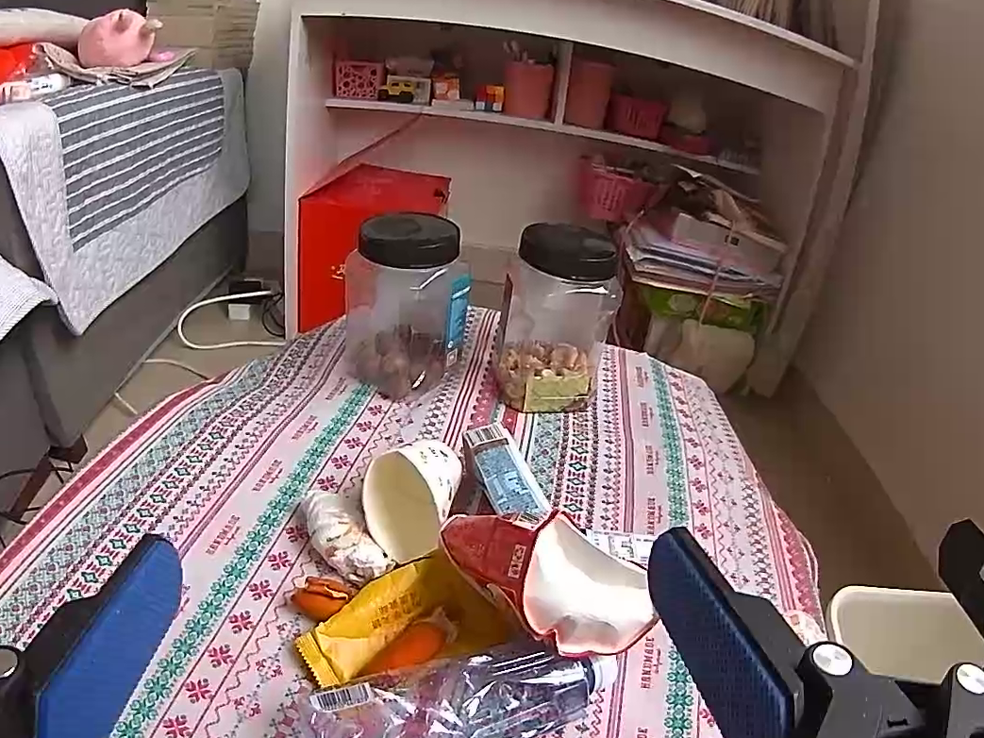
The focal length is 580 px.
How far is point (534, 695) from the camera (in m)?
0.283
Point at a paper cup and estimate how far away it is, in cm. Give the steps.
Location: (408, 484)
Edges: (387, 553), (426, 441)
Size in pixels = √((426 − 387)² + (553 − 441)²) = 119 px
True size ≈ 8.1 cm
Distance from the camera = focal length × true size ÷ size in pixels = 580 × 8.1 ÷ 119 = 39.5 cm
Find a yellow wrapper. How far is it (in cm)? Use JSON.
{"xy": [341, 645], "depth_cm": 32.4}
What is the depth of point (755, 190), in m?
1.102
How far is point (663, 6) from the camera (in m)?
0.739
